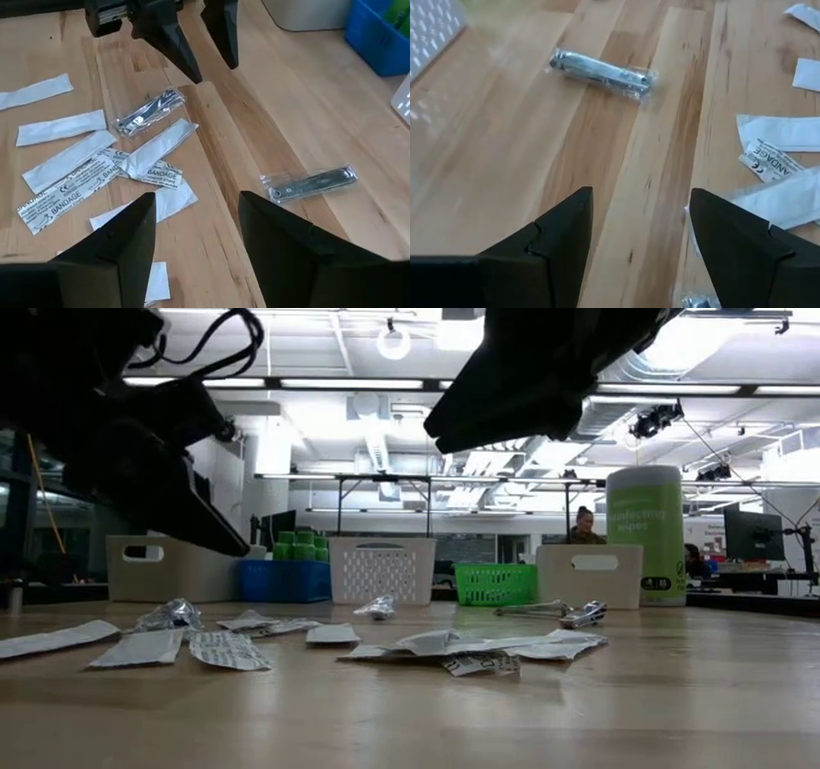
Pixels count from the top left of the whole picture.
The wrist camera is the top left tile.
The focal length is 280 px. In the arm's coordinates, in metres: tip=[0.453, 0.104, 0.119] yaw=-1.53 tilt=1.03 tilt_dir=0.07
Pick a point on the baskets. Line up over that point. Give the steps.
Baskets: at (389, 41)
Where the gripper would land: (196, 281)
Offset right in the picture ≈ 0.234 m
Offset up in the picture ≈ 0.251 m
Picture right, in the arm's axes = (cos(yaw), sin(yaw)) = (cos(-1.53), sin(-1.53)) = (0.041, -0.999)
Picture up, in the arm's axes = (-sin(yaw), cos(yaw)) = (0.999, 0.041)
Move = offset right · picture right + offset up · picture up = 0.234 · (0.041, -0.999) + 0.251 · (0.999, 0.041) = (0.260, -0.223) m
Goal = tip + move = (0.453, 0.104) + (0.260, -0.223) = (0.713, -0.119) m
Distance to move = √(0.260² + (-0.223)²) = 0.343 m
Lined up before the move (within 0.02 m)? 0.343 ≥ 0.02, so no
